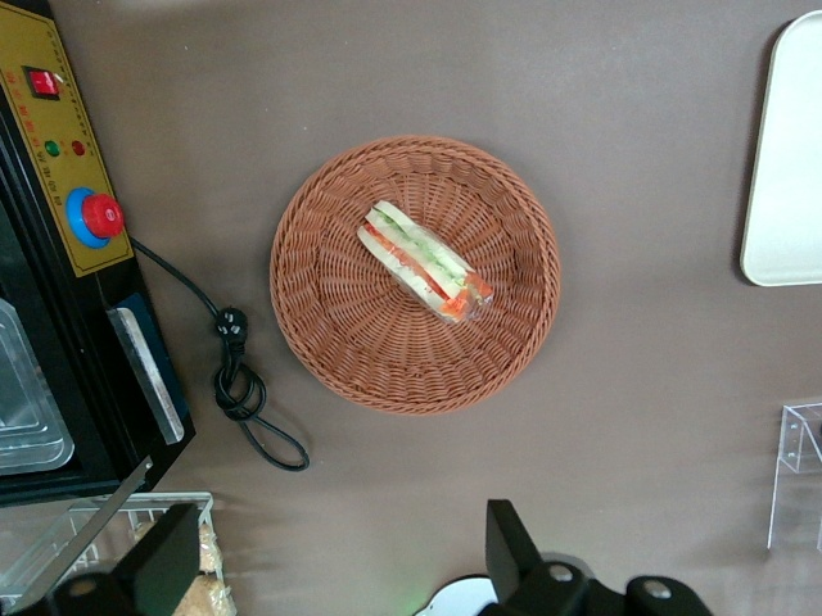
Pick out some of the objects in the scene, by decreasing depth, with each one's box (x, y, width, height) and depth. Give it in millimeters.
clear acrylic stand: [768, 403, 54, 149], 639 mm
round wicker basket: [270, 136, 290, 279], 569 mm
white tray: [741, 10, 81, 276], 533 mm
clear plastic container: [0, 299, 73, 176], 490 mm
black machine: [0, 0, 194, 506], 457 mm
wrapped sandwich: [358, 200, 135, 123], 436 mm

